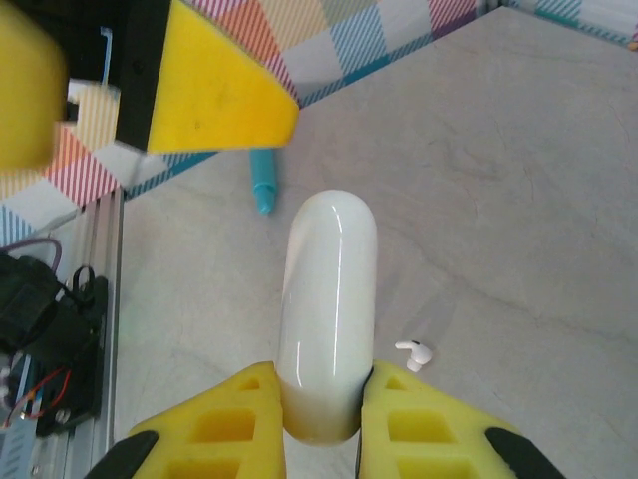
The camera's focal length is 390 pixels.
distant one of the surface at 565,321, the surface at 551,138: surface at 551,138
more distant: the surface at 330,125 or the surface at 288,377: surface at 330,125
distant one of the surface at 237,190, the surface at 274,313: surface at 237,190
